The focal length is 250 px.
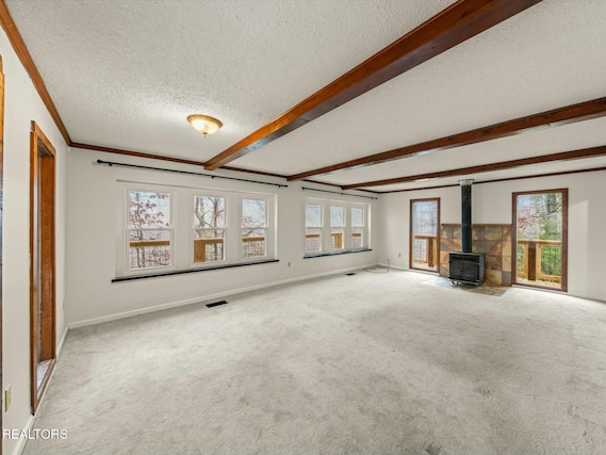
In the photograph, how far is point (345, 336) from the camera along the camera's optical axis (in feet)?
9.85

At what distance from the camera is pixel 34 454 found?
154 cm

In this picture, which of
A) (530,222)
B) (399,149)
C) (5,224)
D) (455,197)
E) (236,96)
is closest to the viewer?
(5,224)

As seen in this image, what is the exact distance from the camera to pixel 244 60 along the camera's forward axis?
1.65 meters

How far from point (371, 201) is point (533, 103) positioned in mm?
5531

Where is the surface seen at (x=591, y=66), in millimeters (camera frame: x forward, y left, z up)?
(1612, -1938, 1077)

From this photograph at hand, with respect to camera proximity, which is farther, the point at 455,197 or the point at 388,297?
the point at 455,197

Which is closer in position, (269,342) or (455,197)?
(269,342)

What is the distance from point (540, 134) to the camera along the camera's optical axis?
2.84m

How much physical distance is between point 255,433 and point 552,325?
12.9 ft

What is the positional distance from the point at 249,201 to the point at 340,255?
2.91 m

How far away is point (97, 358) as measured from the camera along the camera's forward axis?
2.59m

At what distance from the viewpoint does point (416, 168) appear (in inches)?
184

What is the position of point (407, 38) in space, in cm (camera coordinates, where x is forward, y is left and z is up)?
(136, -58, 104)

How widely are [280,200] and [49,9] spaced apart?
433cm

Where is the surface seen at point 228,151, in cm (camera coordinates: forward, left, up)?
(360, 104, 107)

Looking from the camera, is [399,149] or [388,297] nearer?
[399,149]

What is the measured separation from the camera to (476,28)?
3.94ft

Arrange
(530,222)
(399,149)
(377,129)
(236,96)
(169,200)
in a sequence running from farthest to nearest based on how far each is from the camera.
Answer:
(530,222) → (169,200) → (399,149) → (377,129) → (236,96)

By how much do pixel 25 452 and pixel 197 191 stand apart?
3488 millimetres

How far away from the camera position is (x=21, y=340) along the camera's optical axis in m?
1.66

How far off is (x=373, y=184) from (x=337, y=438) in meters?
5.42

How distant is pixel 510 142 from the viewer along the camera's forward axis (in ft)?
10.2
